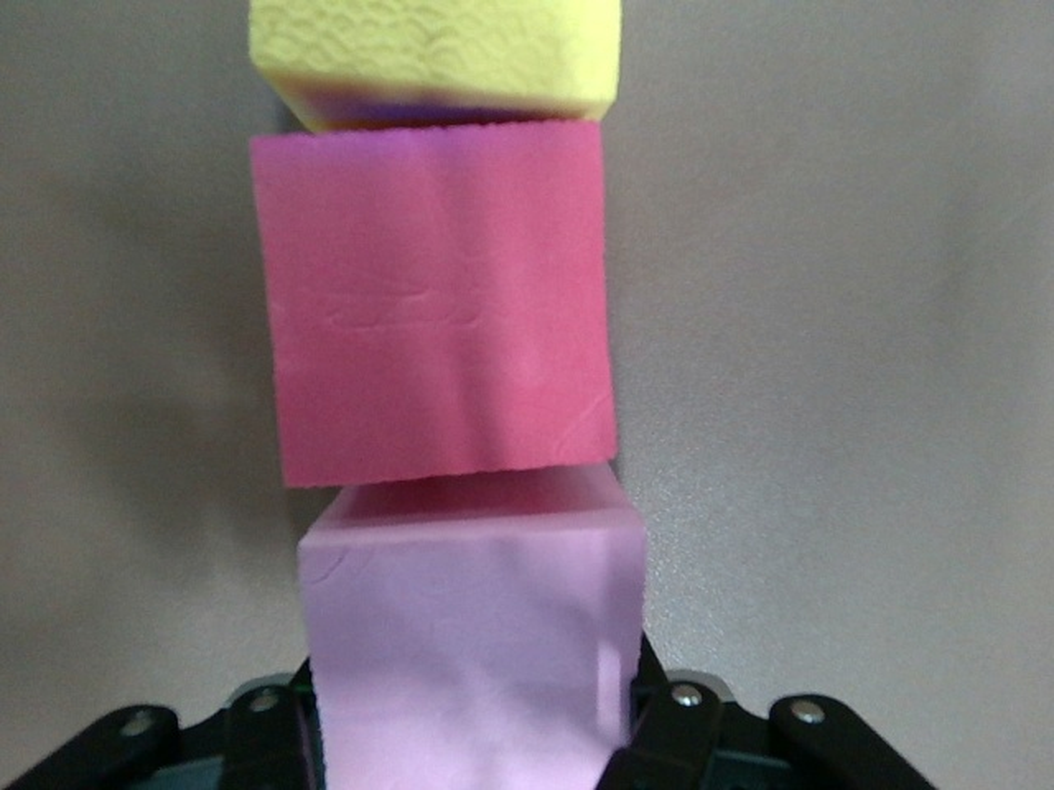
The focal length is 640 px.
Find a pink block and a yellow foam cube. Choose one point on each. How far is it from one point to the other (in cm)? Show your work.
Pink block: at (473, 601), depth ≈ 11.0 cm
Yellow foam cube: at (349, 65), depth ≈ 11.1 cm
Difference in the image plane ≈ 9.6 cm
Depth difference = 11.1 - 11.0 = 0.1 cm
Straight-line distance = √(difference in the image plane² + depth difference²) = √(9.6² + 0.1²) = 9.6 cm
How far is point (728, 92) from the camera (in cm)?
16.9
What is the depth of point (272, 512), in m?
0.17
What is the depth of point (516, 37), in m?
0.11
